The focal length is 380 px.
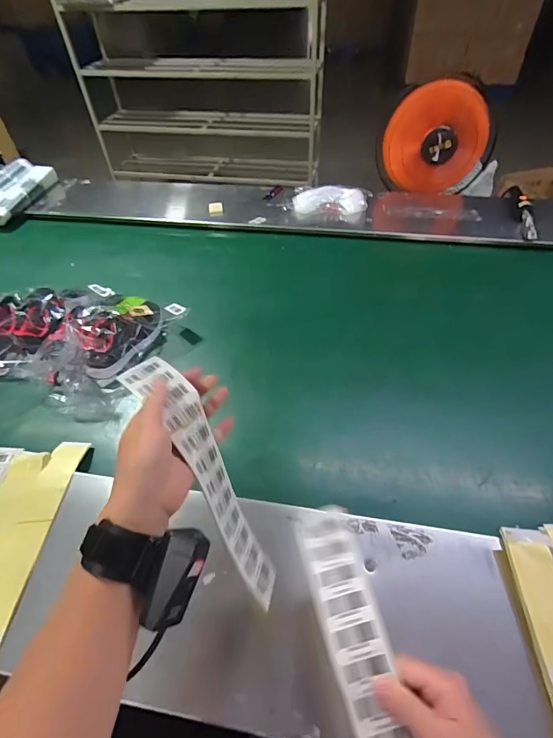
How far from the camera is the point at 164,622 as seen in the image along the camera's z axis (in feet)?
0.925

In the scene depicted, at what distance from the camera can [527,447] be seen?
2.834ft

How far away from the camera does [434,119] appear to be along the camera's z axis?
1.038 m

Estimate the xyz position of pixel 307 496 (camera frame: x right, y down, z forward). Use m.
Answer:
(0.047, 0.194, 0.577)

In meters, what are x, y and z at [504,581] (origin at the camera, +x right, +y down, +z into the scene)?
(0.294, 0.275, 0.490)

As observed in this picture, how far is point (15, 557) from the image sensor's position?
0.504 meters

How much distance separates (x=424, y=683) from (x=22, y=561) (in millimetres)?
495

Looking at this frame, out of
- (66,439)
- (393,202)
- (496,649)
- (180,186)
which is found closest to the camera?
(496,649)

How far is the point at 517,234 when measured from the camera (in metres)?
0.986

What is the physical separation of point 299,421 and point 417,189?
0.855m

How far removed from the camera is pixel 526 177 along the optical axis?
1.563 meters

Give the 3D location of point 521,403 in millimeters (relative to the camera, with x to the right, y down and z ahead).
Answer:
(577, 81, 893)

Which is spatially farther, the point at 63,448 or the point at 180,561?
the point at 63,448

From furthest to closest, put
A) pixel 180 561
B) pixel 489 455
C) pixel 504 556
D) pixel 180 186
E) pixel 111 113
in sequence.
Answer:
pixel 180 186 → pixel 111 113 → pixel 489 455 → pixel 504 556 → pixel 180 561

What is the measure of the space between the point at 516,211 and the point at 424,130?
0.332 meters

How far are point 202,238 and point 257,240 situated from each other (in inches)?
6.30

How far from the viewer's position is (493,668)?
434mm

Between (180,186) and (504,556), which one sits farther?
(180,186)

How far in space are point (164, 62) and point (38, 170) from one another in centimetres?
104.5

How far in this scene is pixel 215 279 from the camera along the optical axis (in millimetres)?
954

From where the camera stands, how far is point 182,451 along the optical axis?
36.8 cm

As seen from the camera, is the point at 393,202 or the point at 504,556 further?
the point at 393,202

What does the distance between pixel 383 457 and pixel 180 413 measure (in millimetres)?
374
